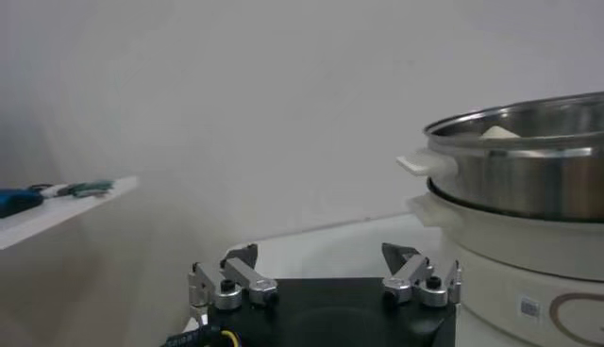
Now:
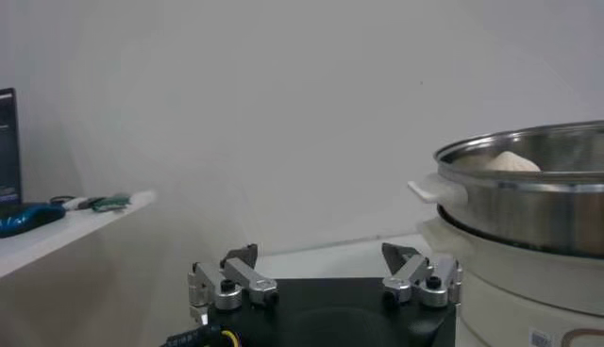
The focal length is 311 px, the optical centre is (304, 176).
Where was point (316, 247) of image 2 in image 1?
[306, 230]
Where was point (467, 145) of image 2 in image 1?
[457, 121]
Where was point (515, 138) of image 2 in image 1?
[504, 113]
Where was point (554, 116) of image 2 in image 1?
[540, 94]
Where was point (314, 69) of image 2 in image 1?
[300, 48]
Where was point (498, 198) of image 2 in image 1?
[488, 167]
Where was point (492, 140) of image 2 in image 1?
[481, 116]
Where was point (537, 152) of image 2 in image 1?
[525, 126]
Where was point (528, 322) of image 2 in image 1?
[518, 290]
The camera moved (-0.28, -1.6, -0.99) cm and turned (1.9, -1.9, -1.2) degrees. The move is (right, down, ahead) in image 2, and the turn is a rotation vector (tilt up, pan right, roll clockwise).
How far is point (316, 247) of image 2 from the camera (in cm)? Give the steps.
Match in image 1: (306, 230)
Lens distortion: small
Without the rotation = (306, 230) rotated by (-1.9, 1.9, 1.2) degrees = (315, 241)
Parallax in y = 241 - 247 = -6 px, too small to triangulate
Depth by eye ~ 71.6 cm
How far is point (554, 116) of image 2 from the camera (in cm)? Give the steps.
Match in image 1: (540, 94)
Lens distortion: small
Without the rotation = (540, 94) rotated by (-1.9, 1.9, 1.2) degrees = (556, 108)
Parallax in y = 108 - 116 = -8 px, too small to triangulate
Depth by eye ~ 63.8 cm
